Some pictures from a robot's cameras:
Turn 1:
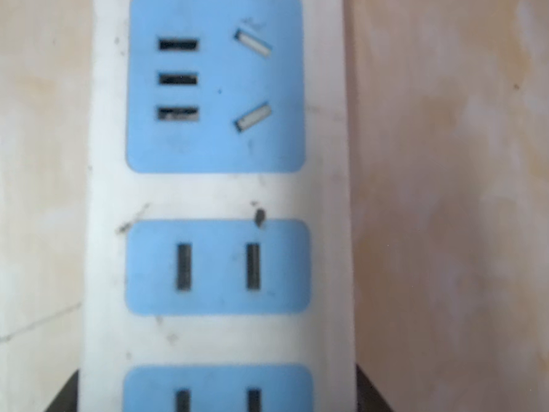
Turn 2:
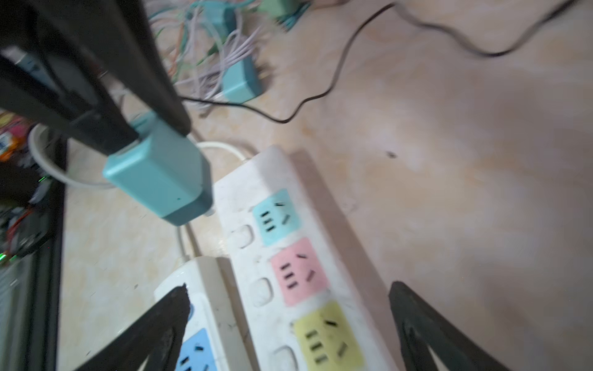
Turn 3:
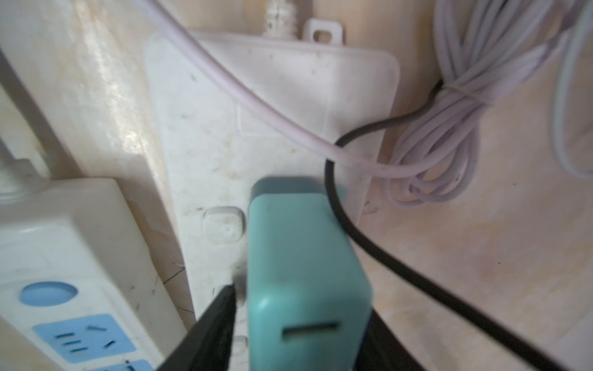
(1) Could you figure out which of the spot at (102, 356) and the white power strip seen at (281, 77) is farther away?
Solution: the spot at (102, 356)
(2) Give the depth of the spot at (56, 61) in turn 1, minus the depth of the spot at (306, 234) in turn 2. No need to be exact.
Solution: -0.06 meters
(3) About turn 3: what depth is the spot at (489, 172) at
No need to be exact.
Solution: 0.13 meters
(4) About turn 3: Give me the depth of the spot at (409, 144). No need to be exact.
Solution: 0.10 meters
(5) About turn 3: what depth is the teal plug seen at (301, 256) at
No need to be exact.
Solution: 0.05 meters
